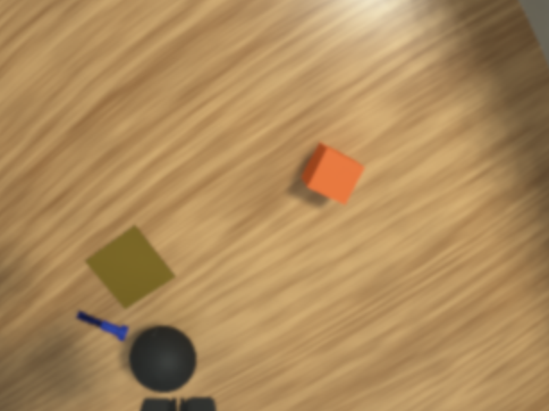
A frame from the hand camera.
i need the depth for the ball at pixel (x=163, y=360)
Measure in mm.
355

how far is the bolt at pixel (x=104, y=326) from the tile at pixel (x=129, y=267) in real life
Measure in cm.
6.2

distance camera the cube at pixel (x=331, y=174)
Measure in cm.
34.9

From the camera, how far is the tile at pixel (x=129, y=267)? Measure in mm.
387

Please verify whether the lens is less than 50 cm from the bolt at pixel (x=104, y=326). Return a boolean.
true

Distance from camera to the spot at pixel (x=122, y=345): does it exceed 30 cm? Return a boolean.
true

